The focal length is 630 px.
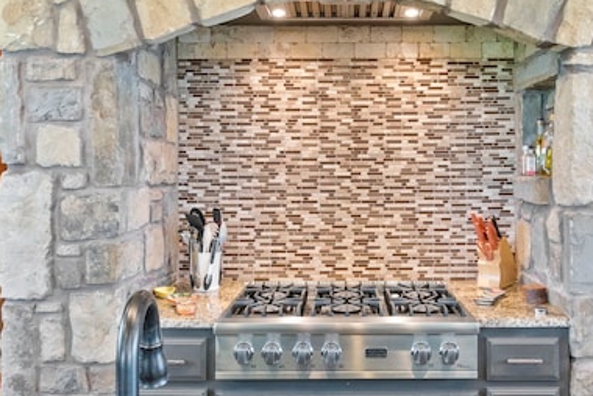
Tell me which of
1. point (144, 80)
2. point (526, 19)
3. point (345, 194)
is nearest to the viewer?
point (526, 19)

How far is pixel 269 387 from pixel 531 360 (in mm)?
1063

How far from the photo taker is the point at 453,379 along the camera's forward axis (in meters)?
2.53

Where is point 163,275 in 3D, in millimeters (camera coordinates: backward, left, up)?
(-3121, 640, -372)

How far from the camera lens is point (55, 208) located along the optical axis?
8.20ft

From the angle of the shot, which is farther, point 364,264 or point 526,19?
point 364,264

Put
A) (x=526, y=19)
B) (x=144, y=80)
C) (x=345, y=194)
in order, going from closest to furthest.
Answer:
1. (x=526, y=19)
2. (x=144, y=80)
3. (x=345, y=194)

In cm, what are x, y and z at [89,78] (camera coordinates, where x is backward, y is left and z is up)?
(-247, 79, 46)

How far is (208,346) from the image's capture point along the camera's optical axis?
8.56ft

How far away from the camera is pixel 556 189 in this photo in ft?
8.10

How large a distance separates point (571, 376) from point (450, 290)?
2.43 feet

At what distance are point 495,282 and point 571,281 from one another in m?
0.62

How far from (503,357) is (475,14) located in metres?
1.37

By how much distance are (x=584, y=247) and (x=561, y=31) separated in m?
0.84

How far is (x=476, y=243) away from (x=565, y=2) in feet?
4.51

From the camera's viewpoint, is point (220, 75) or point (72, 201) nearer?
point (72, 201)

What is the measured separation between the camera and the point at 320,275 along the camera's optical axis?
336 cm

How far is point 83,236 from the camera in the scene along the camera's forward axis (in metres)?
2.49

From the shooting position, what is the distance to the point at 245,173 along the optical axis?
3.36 meters

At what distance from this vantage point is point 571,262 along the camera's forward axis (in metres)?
2.41

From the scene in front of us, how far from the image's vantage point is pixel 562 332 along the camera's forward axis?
8.07 feet

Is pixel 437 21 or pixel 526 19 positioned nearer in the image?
pixel 526 19

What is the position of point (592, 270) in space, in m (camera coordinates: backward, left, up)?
(-2.39, -1.16, -0.29)
